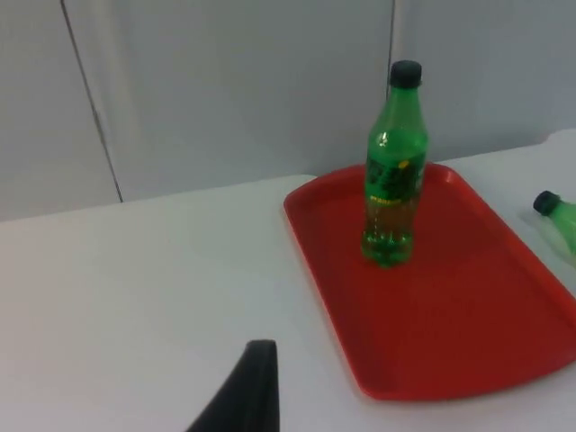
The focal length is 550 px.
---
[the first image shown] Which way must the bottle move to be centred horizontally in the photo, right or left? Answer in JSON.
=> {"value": "left"}
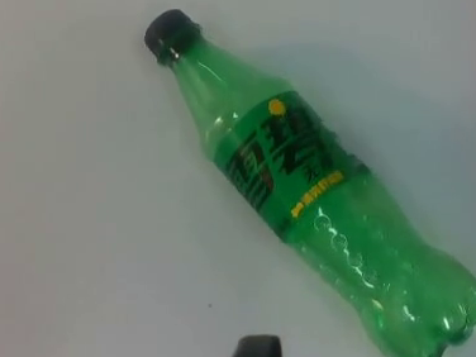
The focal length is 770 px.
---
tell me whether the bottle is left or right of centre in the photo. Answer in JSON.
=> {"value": "right"}
